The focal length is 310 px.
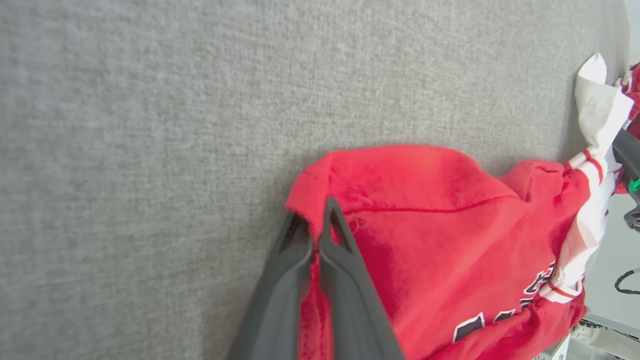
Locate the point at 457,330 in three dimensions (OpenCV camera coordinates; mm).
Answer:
(72, 79, 162)

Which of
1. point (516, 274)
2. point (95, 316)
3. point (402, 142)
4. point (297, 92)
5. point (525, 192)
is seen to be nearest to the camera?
point (95, 316)

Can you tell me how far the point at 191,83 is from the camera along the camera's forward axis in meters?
0.070

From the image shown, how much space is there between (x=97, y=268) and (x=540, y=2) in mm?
247

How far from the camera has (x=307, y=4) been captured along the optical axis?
0.280 feet

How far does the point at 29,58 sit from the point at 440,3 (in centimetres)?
13.0

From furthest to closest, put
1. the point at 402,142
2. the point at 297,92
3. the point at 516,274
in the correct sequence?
the point at 516,274 > the point at 402,142 > the point at 297,92

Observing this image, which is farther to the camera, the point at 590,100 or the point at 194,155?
the point at 590,100

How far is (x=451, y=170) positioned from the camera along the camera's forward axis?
131mm

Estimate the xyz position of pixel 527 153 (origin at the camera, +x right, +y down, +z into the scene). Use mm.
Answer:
(132, -17, 202)

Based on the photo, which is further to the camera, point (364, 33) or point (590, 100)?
point (590, 100)

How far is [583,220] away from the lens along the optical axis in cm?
24.5

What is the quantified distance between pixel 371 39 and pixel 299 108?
0.119 ft

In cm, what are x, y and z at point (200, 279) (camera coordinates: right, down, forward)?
(-3.1, 2.6, 7.8)

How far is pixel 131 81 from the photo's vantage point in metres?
0.062

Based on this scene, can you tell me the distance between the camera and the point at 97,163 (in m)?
0.061

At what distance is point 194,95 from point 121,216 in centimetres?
3.2

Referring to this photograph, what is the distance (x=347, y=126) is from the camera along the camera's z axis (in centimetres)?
10.1

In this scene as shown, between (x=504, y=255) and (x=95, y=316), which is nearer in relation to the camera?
(x=95, y=316)

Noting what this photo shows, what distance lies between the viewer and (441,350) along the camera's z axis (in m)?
0.157

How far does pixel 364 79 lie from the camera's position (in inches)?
4.04

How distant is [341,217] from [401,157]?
0.141ft

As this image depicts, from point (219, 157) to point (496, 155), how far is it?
0.155 m
